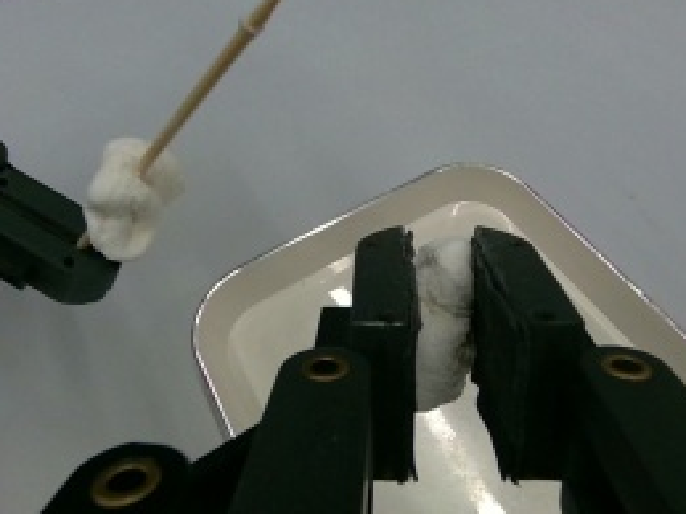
<question>Which of the spot at (486, 86) and the spot at (54, 38) is at the greater distance from the camera?</question>
<answer>spot at (54, 38)</answer>
<question>Which of the spot at (250, 356) and the spot at (19, 245) is at the greater distance from the camera?</question>
<answer>spot at (250, 356)</answer>
<question>Which of the spot at (554, 86) and the spot at (406, 263) is at the greater distance from the camera?</question>
<answer>spot at (554, 86)</answer>
